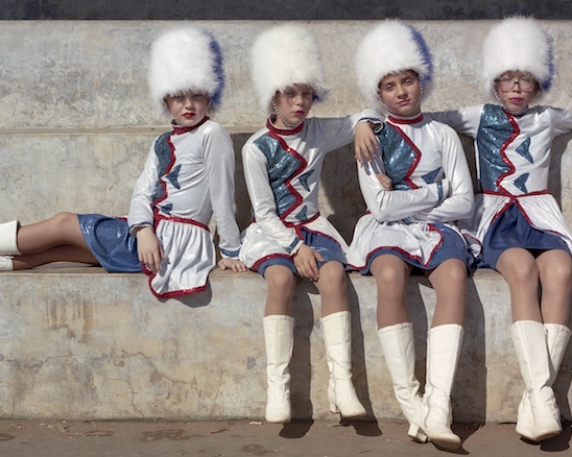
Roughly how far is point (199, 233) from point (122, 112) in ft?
3.41

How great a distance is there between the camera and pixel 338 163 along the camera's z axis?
444cm

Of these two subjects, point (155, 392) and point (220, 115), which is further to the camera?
point (220, 115)

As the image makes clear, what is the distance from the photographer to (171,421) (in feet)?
12.8

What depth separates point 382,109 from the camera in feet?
13.4

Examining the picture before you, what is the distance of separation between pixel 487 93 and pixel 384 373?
1.39 metres

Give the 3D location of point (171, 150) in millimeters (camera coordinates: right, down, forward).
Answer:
(-449, -305, 4094)

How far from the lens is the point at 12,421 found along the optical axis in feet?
12.8

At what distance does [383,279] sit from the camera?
3650 millimetres

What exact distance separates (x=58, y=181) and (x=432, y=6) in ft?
10.0

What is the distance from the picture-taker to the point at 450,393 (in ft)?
11.7

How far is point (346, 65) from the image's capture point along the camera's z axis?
4795 mm

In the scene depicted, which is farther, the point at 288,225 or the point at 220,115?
the point at 220,115

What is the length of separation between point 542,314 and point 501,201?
58 centimetres

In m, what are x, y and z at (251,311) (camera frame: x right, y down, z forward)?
(-0.13, 0.31, 3.84)

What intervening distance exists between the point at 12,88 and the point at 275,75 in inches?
60.6

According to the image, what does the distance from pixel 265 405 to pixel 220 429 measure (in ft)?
0.66

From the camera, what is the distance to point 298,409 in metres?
3.85

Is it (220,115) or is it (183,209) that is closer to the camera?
(183,209)

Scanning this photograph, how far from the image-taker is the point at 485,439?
11.9ft

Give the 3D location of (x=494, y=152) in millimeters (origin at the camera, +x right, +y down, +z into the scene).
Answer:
(827, -300, 4167)
